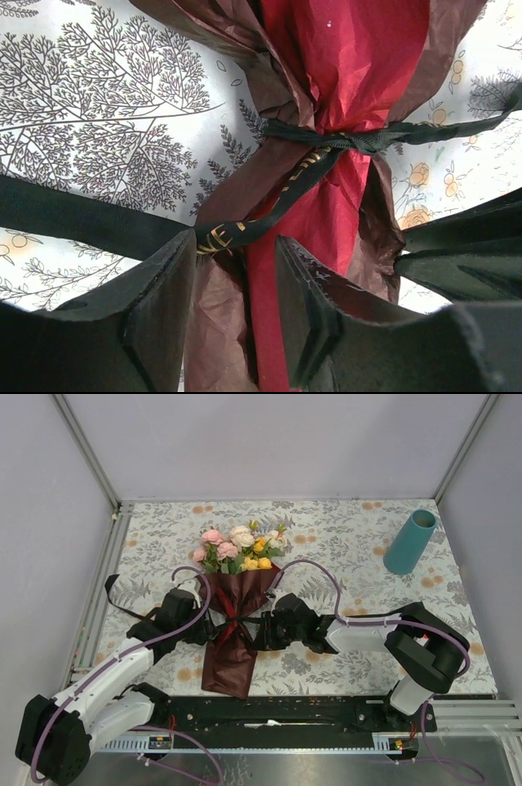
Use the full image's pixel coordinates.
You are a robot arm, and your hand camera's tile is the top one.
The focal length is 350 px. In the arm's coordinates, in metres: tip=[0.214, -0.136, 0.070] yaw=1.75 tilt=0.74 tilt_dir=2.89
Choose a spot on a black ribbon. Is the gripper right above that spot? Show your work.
Black ribbon: at (15, 204)
Going straight down, the gripper lands at: (233, 241)
Offset right in the image ≈ -0.091 m
Offset up in the image ≈ 0.011 m
Image right, in the arm's axes = (cos(yaw), sin(yaw)) = (cos(1.75), sin(1.75)) = (-0.178, 0.984)
Image up, in the arm's axes = (-sin(yaw), cos(yaw)) = (-0.984, -0.178)
Move = offset right · image right + offset up · image up = -0.091 · (-0.178, 0.984) + 0.011 · (-0.984, -0.178) = (0.005, -0.092) m
New position = tip + move = (0.214, -0.136) + (0.005, -0.092) = (0.219, -0.228) m
Distance to move = √(0.005² + (-0.092)²) = 0.092 m
Lined up (within 0.02 m)? 0.092 ≥ 0.02, so no
